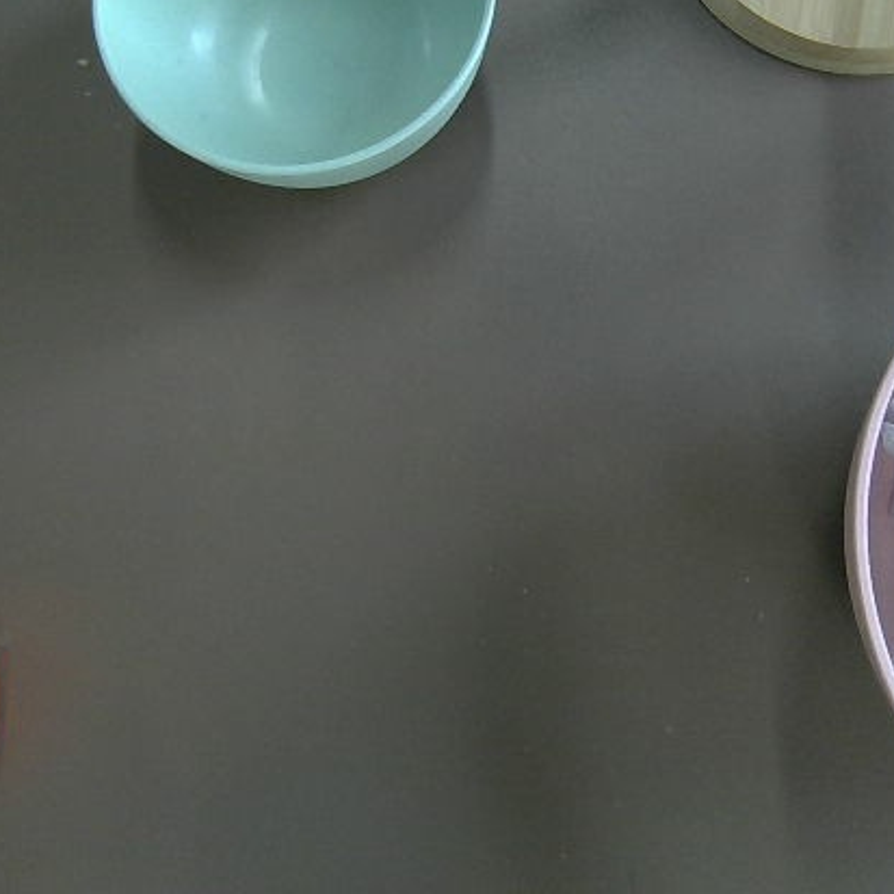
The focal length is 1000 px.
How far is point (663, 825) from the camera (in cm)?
33.4
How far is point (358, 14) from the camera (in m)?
0.38
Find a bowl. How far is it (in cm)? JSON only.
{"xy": [293, 5], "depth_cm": 38.3}
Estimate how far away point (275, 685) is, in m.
0.35
